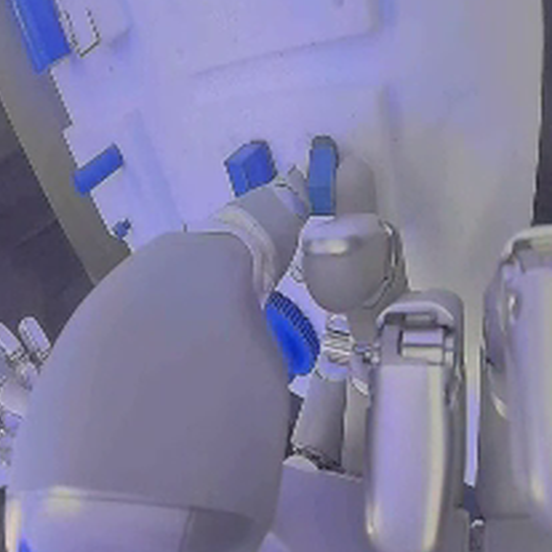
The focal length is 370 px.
What is the distance between the camera and pixel (302, 100)? (in cm) 13.6 cm
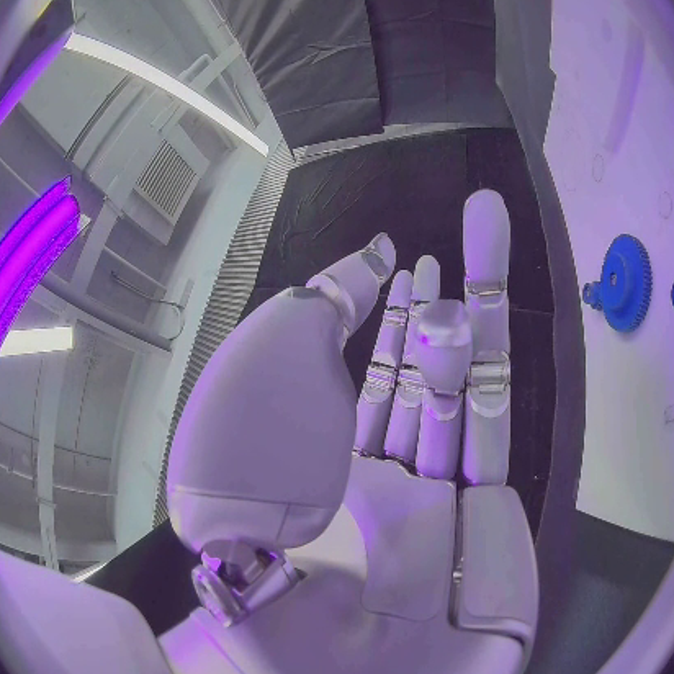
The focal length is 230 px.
What is the distance between the camera and pixel (323, 157)? (in cm) 121.4 cm
